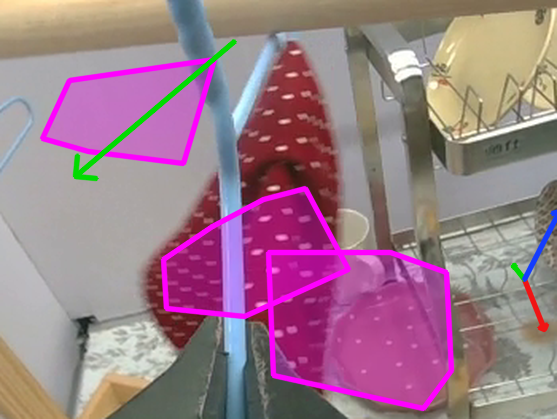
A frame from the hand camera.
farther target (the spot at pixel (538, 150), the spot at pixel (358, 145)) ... the spot at pixel (358, 145)
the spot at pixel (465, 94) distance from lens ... 58.1 centimetres
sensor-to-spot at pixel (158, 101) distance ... 77.8 centimetres
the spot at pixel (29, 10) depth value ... 25.8 centimetres
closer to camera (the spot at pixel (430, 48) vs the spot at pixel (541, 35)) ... the spot at pixel (541, 35)
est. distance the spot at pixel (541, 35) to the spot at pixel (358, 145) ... 36.1 centimetres
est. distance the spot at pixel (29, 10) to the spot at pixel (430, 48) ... 54.6 centimetres
